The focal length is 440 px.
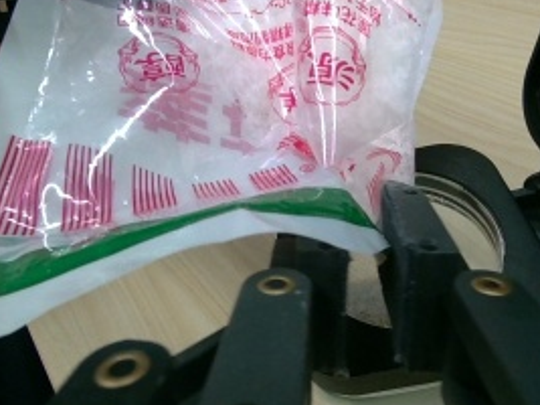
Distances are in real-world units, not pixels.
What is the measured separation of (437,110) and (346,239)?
0.232 m

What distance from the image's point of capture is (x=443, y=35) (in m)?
0.343

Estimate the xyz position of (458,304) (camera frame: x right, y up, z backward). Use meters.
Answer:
(0.030, -0.016, -0.068)

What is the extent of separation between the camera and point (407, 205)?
0.092m

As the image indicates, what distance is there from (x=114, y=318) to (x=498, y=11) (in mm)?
372

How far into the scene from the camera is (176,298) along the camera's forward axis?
0.237 metres

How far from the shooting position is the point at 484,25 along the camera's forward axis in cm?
33.9

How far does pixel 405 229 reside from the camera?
0.270 ft

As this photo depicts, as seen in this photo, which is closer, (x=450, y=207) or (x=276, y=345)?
(x=276, y=345)

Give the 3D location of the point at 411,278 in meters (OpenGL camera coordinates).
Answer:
(0.025, -0.013, -0.075)

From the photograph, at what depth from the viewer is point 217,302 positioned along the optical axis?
8.98 inches

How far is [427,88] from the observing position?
0.987 feet

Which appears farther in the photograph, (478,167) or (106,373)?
(478,167)

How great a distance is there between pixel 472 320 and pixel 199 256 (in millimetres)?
203

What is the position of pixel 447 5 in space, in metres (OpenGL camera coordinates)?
(0.161, 0.179, -0.375)

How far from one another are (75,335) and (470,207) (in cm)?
20.4

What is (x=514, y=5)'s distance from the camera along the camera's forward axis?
351 mm

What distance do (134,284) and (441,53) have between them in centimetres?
27.3

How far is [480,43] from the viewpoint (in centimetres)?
32.3
